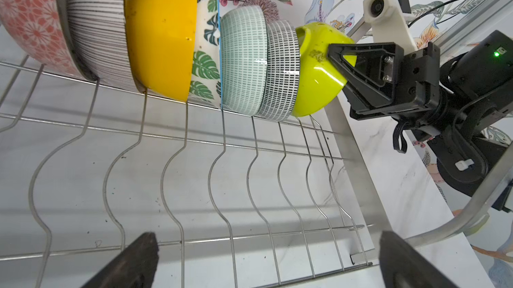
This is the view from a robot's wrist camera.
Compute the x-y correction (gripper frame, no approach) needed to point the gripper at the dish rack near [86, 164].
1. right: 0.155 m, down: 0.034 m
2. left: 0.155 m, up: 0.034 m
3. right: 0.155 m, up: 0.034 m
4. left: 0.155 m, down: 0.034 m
4
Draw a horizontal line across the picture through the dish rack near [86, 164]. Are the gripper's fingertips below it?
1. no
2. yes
2
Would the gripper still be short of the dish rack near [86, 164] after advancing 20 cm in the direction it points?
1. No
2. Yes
1
